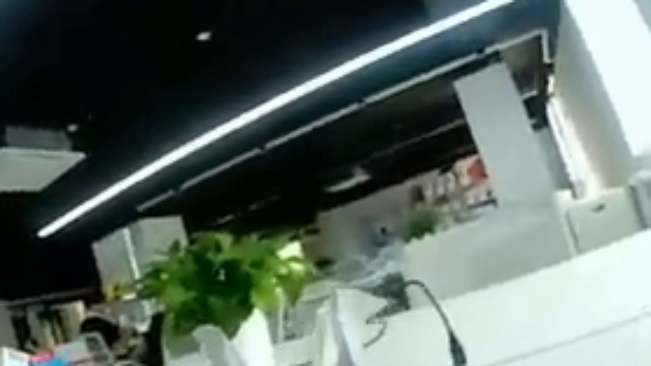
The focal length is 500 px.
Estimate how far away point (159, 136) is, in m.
4.363
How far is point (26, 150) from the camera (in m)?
3.369
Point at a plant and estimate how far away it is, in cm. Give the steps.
Pixel: (215, 278)
Edge pixels: (200, 233), (244, 318)
Size in the image = sqrt((244 - 200)**2 + (318 - 233)**2) = 96 px
Real size ~ 19.3 cm
Distance from the camera = focal length * real size / size in the image = 500 * 19.3 / 96 = 100.5 cm
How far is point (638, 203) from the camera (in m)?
2.421
